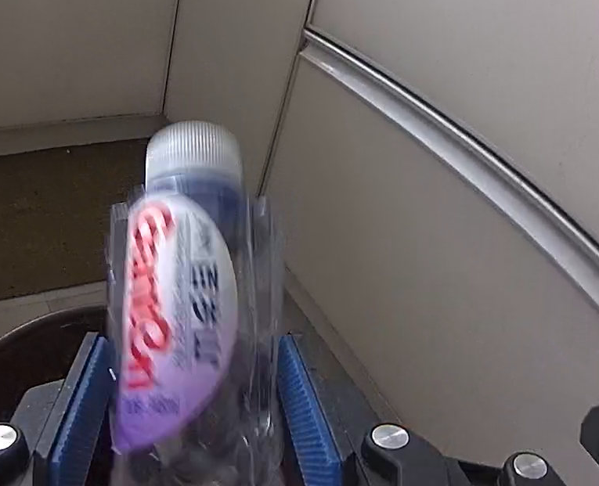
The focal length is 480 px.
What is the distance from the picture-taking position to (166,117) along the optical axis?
96.6 centimetres

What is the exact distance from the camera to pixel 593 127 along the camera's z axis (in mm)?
317

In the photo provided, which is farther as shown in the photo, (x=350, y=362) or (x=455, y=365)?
(x=350, y=362)

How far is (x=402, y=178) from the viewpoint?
19.35 inches

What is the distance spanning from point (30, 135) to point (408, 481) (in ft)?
3.145

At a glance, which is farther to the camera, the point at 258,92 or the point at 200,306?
the point at 258,92

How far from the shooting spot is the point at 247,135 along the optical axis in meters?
0.718

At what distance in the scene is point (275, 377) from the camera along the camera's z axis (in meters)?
0.113

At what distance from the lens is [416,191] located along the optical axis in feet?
1.576

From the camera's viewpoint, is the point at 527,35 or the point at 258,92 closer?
the point at 527,35

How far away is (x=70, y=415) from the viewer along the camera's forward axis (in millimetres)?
77

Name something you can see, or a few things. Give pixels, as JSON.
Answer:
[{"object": "clear plastic bottle", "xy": [196, 415]}]

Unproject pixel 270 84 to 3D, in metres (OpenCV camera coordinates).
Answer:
(-0.035, -0.218, 0.645)

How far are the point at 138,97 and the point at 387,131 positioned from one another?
0.610m

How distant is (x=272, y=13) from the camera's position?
608mm

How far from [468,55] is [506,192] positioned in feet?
0.409

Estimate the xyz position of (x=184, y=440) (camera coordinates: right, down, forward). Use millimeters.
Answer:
(-23, 43, 95)

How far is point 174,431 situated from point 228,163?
6.9 centimetres
